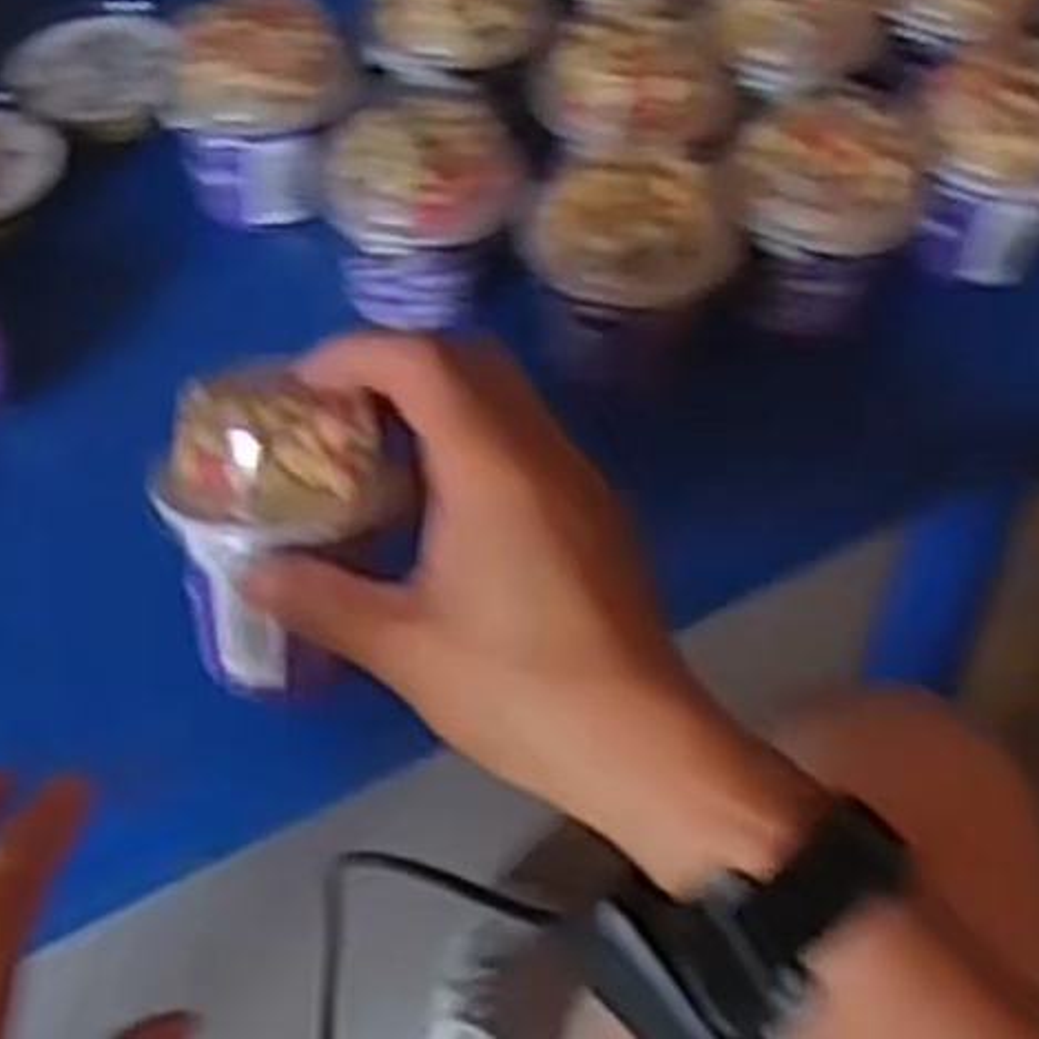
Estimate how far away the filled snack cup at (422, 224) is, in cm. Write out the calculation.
Edges: (419, 89), (419, 329)
Real size ≈ 8.5 cm
Apparent size = 329 − 89 = 240 px
Focal length ≈ 1720 px
Depth = focal length × real size / apparent size = 1720 × 8.5 / 240 = 60.9 cm
